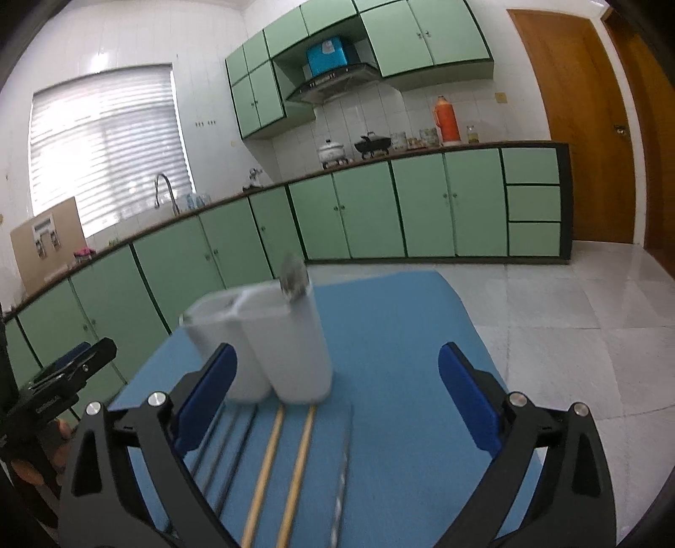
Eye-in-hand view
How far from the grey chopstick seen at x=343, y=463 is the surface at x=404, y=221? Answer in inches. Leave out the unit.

66.0

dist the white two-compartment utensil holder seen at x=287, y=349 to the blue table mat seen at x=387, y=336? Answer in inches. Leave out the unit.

6.3

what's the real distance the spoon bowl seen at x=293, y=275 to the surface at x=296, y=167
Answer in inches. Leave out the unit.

103.4

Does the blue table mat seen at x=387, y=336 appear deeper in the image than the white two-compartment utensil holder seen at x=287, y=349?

yes

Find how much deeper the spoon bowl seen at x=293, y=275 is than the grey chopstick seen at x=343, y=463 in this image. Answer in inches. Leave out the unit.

2.5

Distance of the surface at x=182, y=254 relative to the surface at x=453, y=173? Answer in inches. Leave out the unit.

67.6

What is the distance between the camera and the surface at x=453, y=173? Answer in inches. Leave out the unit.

54.5

